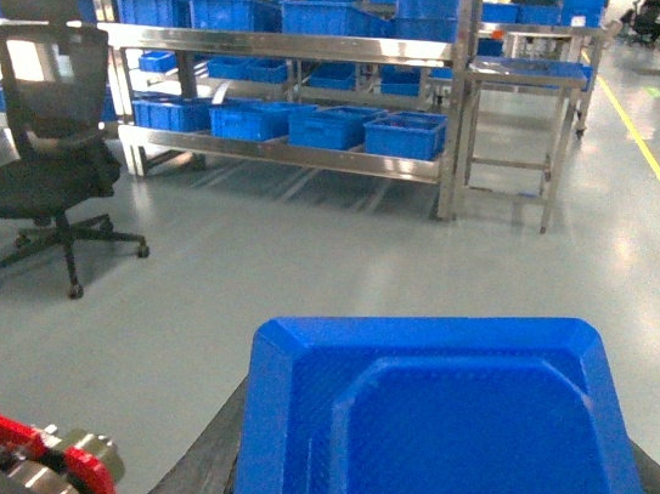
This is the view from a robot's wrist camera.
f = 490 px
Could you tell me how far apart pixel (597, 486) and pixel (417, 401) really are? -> 24 millimetres
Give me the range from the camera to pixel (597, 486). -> 57 millimetres
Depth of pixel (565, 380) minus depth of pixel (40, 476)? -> -356 millimetres
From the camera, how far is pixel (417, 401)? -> 62 millimetres
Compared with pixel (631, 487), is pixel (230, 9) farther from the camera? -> Yes
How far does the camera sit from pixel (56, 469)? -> 439 millimetres
